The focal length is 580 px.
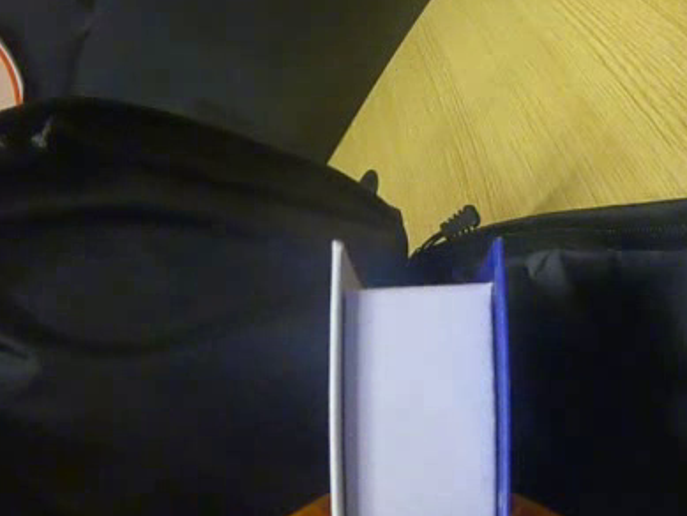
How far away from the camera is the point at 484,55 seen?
0.40 meters

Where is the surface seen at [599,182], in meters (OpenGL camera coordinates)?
(0.133, 0.045, -0.272)

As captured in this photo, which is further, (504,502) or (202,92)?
(202,92)

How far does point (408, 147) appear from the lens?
49.5 centimetres

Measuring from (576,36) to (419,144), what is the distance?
0.19 metres

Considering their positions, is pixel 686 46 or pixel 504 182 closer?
pixel 686 46

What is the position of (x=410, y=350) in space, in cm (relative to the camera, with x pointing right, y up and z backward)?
(1.3, -2.0, -10.5)

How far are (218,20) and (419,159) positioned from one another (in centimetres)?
24.3

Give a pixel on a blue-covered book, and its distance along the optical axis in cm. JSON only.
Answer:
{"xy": [414, 412], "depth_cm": 10.2}

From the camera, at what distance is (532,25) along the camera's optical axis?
35.0 centimetres

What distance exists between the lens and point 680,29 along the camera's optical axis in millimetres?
226

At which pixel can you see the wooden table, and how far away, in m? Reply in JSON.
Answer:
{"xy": [679, 59], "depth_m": 0.228}

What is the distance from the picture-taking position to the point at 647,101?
0.25 meters

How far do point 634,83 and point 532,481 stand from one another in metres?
0.23

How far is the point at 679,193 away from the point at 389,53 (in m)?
0.41

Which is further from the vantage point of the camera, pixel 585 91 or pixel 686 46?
pixel 585 91

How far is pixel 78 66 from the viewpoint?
1.595ft

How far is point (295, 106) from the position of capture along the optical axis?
599mm

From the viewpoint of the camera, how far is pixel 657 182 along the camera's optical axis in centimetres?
23.5
